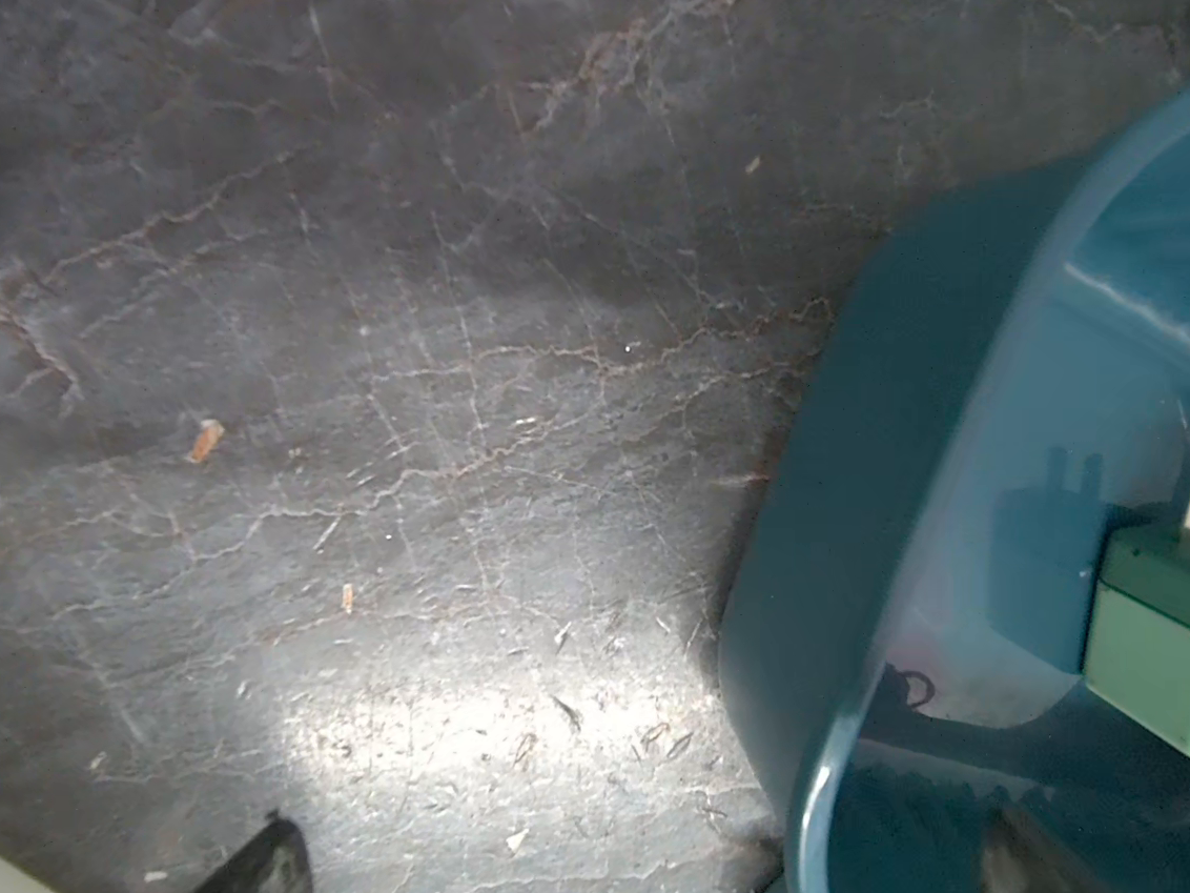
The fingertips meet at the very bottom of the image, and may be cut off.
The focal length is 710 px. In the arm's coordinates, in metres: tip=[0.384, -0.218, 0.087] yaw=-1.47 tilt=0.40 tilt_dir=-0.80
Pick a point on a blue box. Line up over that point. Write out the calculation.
Blue box: pixel (874, 548)
Going straight down, the gripper lands at: (535, 650)
Error right in the image ≈ 0.045 m
Error up in the image ≈ 0.036 m
Image right, in the arm's axes = (cos(yaw), sin(yaw)) = (cos(-1.47), sin(-1.47)) = (0.101, -0.995)
Image up, in the arm's axes = (-sin(yaw), cos(yaw)) = (0.995, 0.101)
Move = error right * image right + error up * image up = 0.045 * (0.101, -0.995) + 0.036 * (0.995, 0.101) = (0.040, -0.041) m
Goal = tip + move = (0.384, -0.218) + (0.040, -0.041) = (0.424, -0.259) m
Length of the move = sqrt(0.040^2 + (-0.041)^2) = 0.057 m
Lined up to begin with (within 0.02 m)? 0.057 >= 0.02, so no
